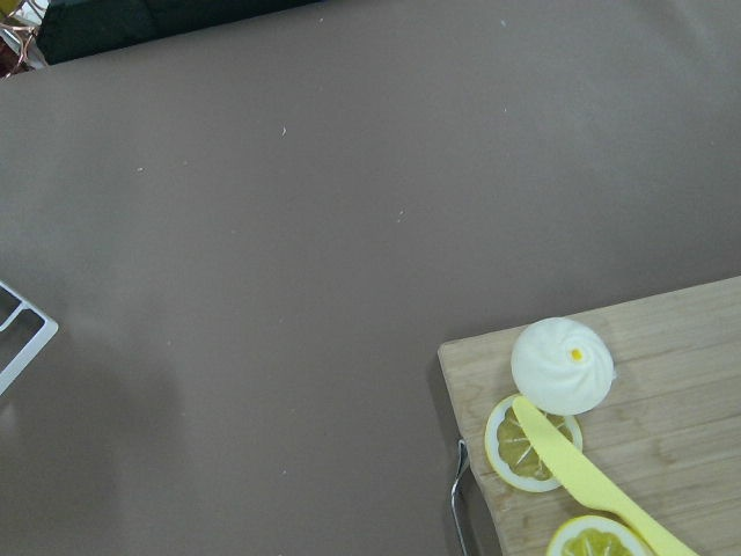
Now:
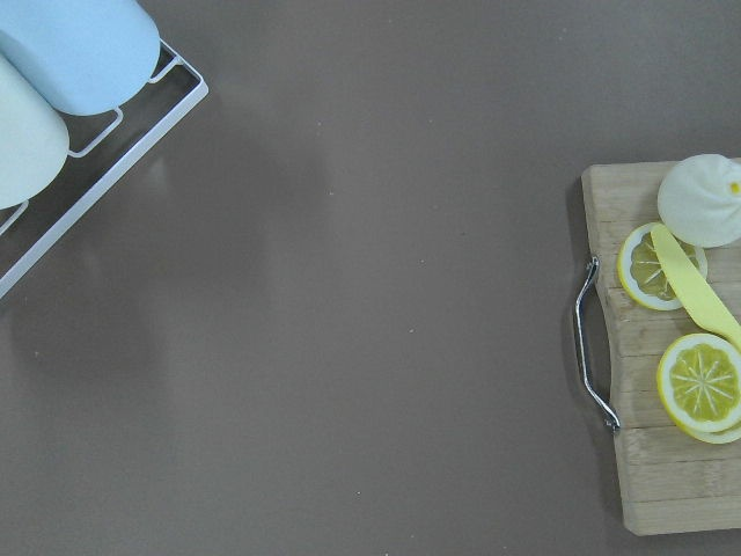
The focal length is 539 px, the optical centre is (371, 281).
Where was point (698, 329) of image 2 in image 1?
[584, 509]
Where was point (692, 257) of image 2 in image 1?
[562, 427]
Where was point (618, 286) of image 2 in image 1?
[490, 471]
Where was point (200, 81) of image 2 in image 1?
[47, 321]
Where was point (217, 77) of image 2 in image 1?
[66, 315]
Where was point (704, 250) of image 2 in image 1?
[574, 417]
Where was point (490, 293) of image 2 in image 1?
[361, 499]
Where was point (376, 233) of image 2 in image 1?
[234, 450]
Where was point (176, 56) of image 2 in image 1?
[21, 301]
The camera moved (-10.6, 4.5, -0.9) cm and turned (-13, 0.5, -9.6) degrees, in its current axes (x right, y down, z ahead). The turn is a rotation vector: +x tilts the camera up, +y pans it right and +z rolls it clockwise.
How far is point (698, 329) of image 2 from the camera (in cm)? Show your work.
Same point in image 1: (584, 509)
Lens distortion: small
Without the rotation = (584, 509) rotated by (13, -0.5, 9.6) degrees = (536, 404)
Parallax in x = 536 - 698 = -162 px
Pixels from centre = 536 - 371 = 165 px
Depth = (focal length * move right - pixels from centre * move ahead) / parallax = (539 * (-10.6) - 165 * (-0.9)) / (-162) = (-5713.4 - (-148.5)) / (-162) = -5564.9 / (-162) = 34.4 cm
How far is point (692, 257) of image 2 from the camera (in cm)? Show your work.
Same point in image 1: (562, 427)
Lens distortion: small
Without the rotation = (562, 427) rotated by (13, -0.5, 9.6) degrees = (533, 329)
Parallax in x = 533 - 692 = -159 px
Pixels from centre = 533 - 371 = 162 px
Depth = (focal length * move right - pixels from centre * move ahead) / parallax = (539 * (-10.6) - 162 * (-0.9)) / (-159) = (-5713.4 - (-145.8)) / (-159) = -5567.6 / (-159) = 35.0 cm
